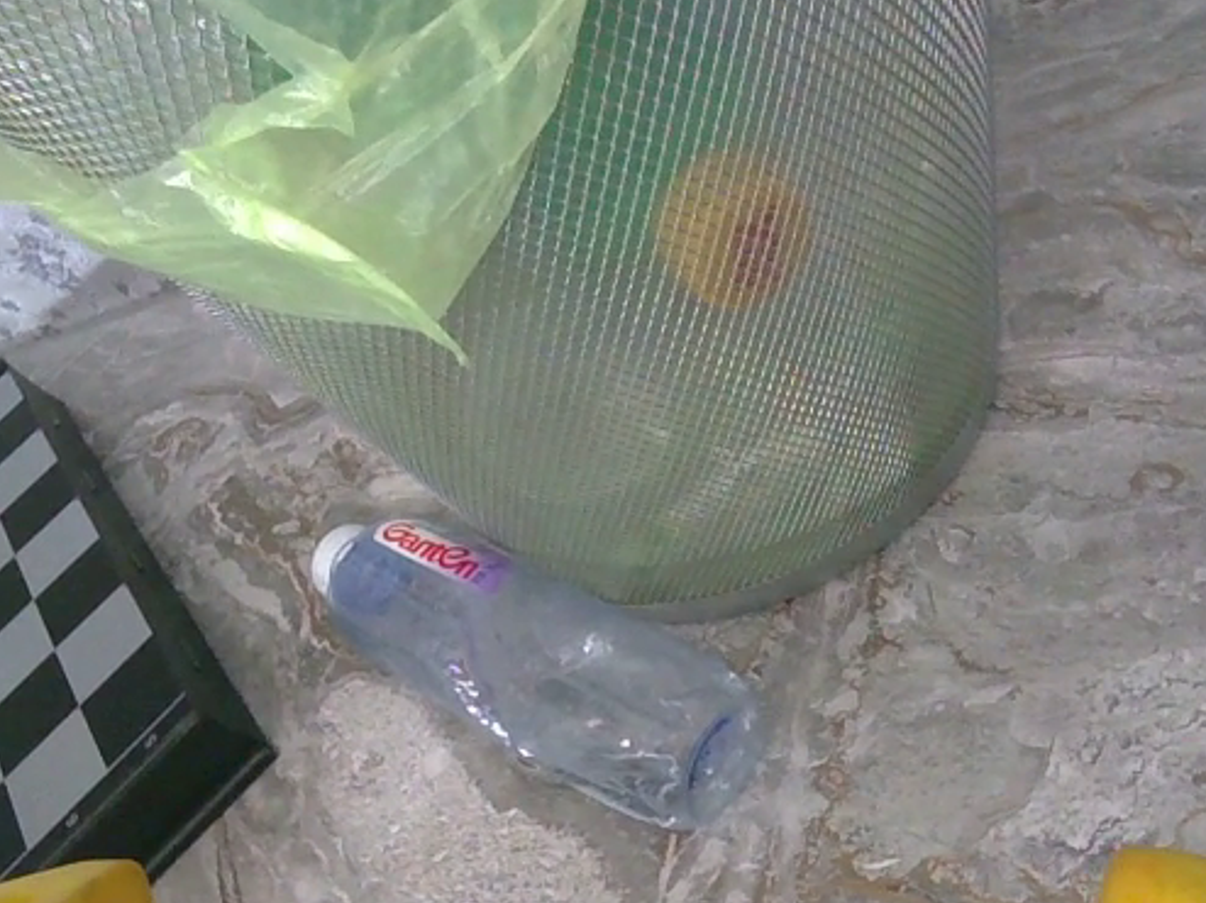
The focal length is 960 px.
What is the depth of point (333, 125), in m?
0.140
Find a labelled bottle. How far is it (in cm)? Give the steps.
Location: (592, 689)
Edge pixels: (495, 740), (571, 587)
Apparent size = sqrt((571 - 495)^2 + (740 - 587)^2) = 171 px
Actual size: about 5.3 cm
Distance = focal length * actual size / apparent size = 960 * 5.3 / 171 = 29.8 cm
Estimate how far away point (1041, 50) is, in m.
0.404
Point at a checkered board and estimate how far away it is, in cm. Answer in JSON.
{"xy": [37, 711], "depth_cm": 38.4}
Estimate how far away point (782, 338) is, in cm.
22.2
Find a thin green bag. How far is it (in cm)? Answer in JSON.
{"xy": [340, 198], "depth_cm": 15.2}
